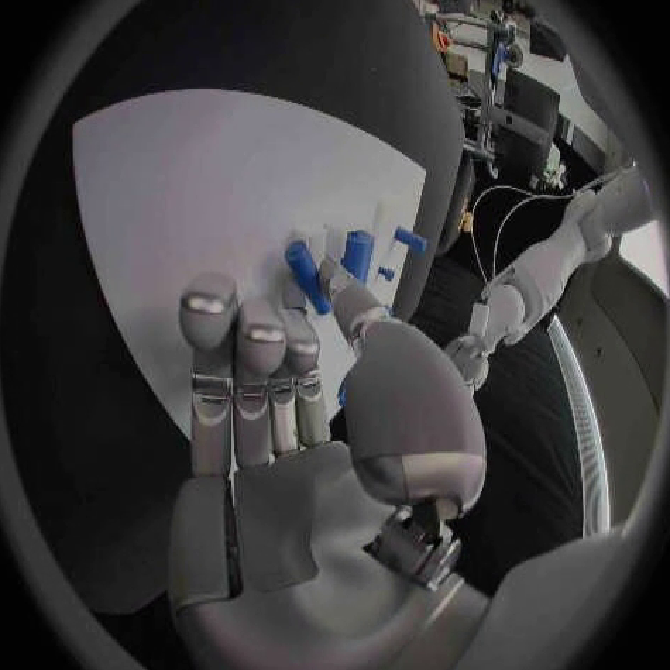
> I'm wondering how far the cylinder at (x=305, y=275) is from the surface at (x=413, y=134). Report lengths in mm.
about 233 mm
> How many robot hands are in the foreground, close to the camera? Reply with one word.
One
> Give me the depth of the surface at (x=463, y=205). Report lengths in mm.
about 1122 mm
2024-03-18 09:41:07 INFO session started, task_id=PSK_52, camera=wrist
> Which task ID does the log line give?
The log line gives the task ID as PSK_52.
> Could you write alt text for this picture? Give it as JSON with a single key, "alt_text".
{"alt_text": "Wrist-camera view of a grey robot hand reaching over a pale board with blue and white pieces on it, with another robotic arm to the right."}
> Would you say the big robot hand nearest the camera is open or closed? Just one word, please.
Open
